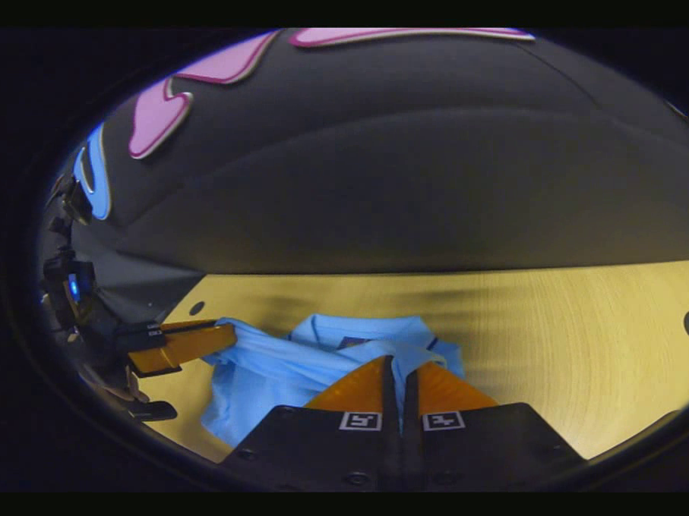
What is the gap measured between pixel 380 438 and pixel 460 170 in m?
0.200

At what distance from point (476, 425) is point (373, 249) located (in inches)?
9.65

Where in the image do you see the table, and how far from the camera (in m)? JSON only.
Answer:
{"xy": [577, 347], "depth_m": 0.142}

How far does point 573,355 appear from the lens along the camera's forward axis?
13.8 cm

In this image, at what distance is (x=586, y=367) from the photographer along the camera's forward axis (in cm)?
11.8

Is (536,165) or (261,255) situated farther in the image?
(261,255)

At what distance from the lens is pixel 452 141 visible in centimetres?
14.7

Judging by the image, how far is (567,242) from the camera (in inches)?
7.20

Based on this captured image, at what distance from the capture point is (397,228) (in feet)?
0.800

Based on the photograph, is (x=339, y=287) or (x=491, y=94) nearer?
(x=491, y=94)

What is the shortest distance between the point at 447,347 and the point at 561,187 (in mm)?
210

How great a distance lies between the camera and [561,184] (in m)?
0.134

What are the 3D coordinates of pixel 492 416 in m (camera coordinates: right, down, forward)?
(0.048, 0.065, 0.056)

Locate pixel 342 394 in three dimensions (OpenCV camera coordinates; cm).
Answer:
(-0.4, 7.0, 9.5)

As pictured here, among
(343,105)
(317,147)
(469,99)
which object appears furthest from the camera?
(317,147)

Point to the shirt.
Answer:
(267,377)

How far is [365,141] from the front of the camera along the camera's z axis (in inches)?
6.68

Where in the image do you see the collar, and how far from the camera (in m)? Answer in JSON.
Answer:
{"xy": [358, 328], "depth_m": 0.285}

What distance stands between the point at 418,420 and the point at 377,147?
7.74 inches

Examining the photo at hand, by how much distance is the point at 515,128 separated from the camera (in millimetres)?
117
